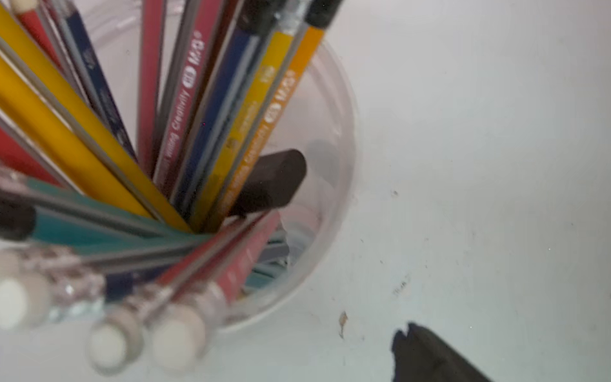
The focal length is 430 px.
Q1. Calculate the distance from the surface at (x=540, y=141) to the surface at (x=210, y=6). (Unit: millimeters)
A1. 239 mm

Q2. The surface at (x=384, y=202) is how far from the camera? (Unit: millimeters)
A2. 259 mm

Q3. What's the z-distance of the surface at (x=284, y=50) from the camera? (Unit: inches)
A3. 4.0 in

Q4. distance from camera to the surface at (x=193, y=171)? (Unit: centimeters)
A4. 13.3 cm

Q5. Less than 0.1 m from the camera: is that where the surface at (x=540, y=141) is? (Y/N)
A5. N

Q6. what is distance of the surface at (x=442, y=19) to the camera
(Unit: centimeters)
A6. 30.3 cm

